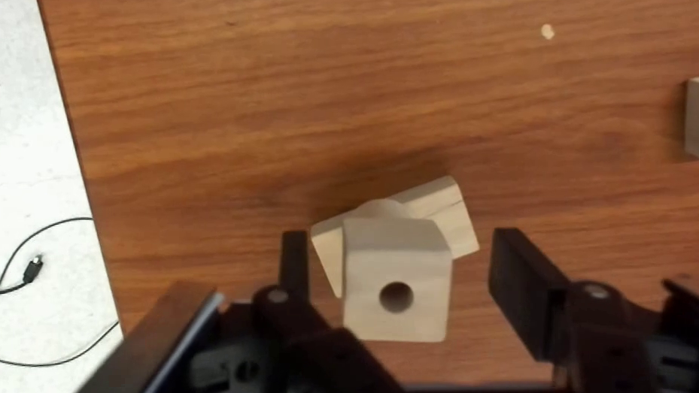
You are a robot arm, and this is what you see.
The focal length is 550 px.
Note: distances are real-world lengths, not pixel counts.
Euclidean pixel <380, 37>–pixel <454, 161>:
56 mm
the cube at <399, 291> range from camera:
164 mm
